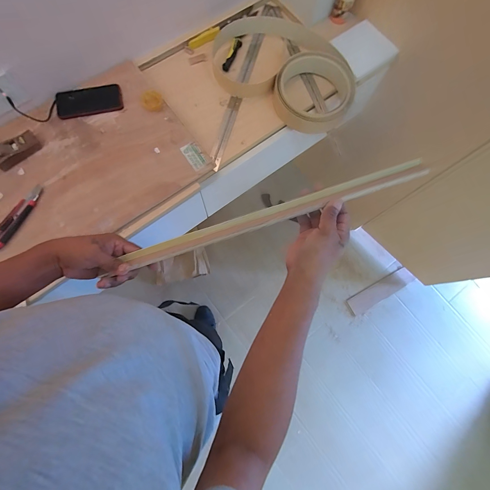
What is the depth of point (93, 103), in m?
0.677
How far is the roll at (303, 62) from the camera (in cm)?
73.8
